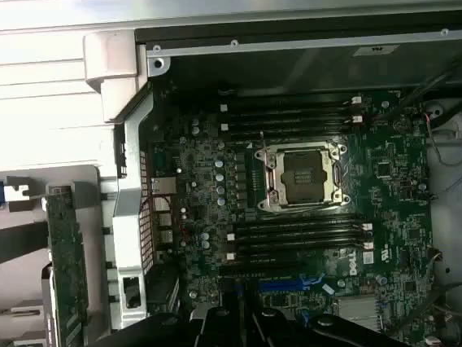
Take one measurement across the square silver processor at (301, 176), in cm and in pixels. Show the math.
Actual size ≈ 8.3 cm
Endpoints: (266, 179), (340, 174)
Apparent size = √((340 - 266)² + (179 - 174)²) = 74 px
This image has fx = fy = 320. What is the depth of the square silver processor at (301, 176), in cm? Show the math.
Depth = focal length × actual size / apparent size = 320 × 8.3 / 74 = 35.9 cm
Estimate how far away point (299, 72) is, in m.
0.277
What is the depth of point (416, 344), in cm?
35.7
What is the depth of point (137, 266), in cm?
20.3
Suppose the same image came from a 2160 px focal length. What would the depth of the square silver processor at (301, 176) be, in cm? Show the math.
Depth = focal length × actual size / apparent size = 2160 × 8.3 / 74 = 242.3 cm
